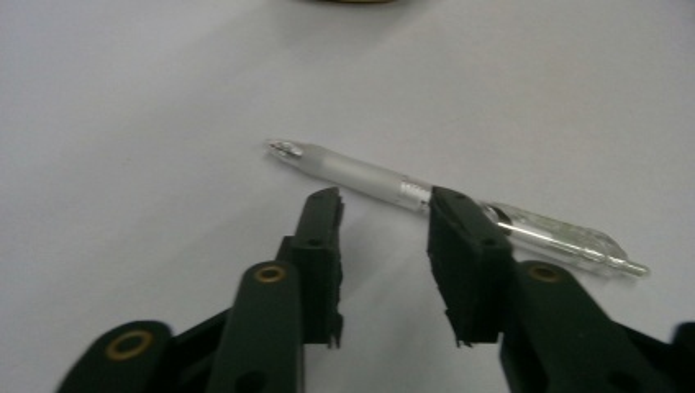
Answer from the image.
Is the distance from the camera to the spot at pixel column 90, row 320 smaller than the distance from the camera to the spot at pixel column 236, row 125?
yep
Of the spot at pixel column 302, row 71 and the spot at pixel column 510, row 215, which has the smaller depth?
The spot at pixel column 510, row 215 sits closer.
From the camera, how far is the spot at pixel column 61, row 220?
Depth: 12.3 cm.
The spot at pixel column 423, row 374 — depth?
Estimated at 11.5 cm.
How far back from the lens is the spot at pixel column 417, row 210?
Somewhere near 13.5 cm.
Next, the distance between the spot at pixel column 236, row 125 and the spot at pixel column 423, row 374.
About 11.6 cm apart.
